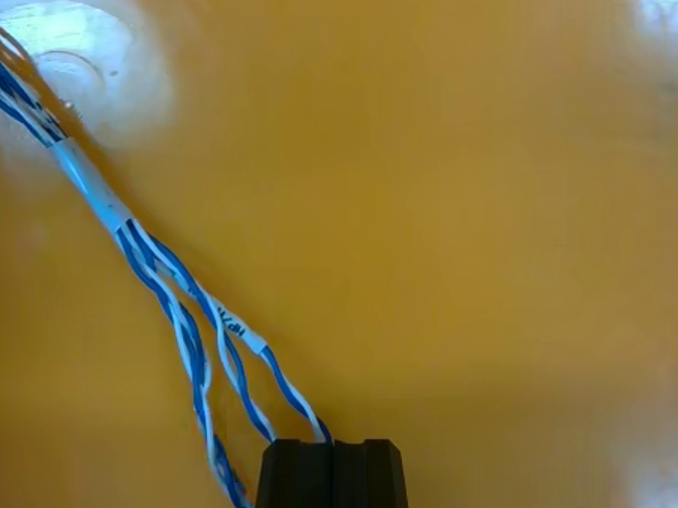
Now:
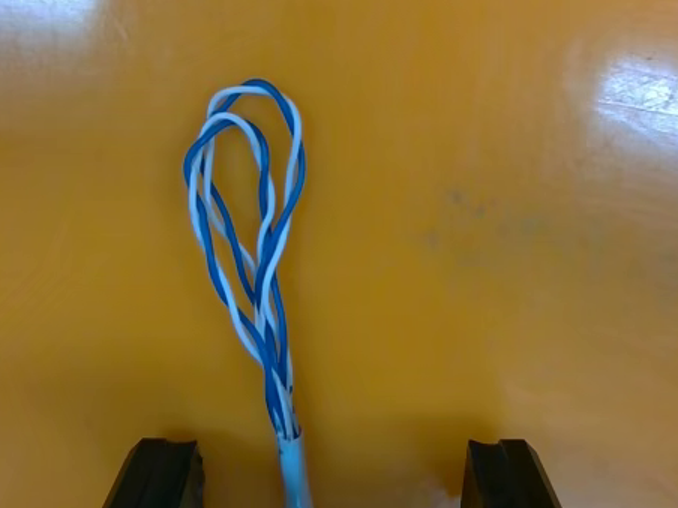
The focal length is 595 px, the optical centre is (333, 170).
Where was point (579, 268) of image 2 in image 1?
out of view
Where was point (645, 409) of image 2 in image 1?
out of view
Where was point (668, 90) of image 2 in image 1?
out of view
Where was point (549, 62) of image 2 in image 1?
out of view
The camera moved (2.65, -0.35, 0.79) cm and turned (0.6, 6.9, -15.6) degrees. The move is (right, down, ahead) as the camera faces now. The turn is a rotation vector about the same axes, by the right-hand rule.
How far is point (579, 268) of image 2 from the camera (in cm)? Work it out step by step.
Same point in image 1: out of view, so can't triangulate
Depth ~ 10.3 cm
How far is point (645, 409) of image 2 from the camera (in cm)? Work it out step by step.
Same point in image 1: out of view, so can't triangulate
Depth ~ 10.7 cm
